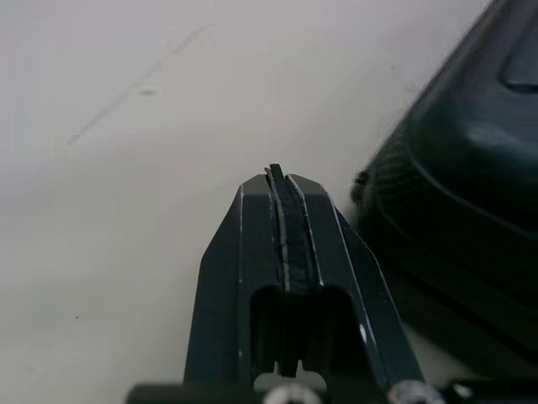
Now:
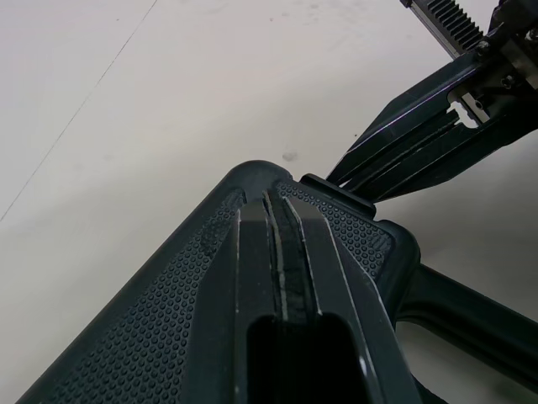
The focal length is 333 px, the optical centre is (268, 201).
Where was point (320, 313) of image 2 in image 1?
on the gripper
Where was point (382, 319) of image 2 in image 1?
on the gripper
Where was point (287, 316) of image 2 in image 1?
on the gripper
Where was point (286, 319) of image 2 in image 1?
on the gripper
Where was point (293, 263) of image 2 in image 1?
on the gripper
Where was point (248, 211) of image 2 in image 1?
on the gripper
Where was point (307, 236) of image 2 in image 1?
on the gripper
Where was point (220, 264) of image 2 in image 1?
on the gripper
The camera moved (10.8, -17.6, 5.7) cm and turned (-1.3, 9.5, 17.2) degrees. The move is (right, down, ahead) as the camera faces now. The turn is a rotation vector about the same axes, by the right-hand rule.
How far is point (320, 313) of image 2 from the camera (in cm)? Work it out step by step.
In image 1: it moves with the camera, so can't triangulate
Depth by eye ≈ 5.5 cm
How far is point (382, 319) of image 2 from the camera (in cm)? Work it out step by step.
In image 1: it moves with the camera, so can't triangulate
Depth by eye ≈ 5.8 cm
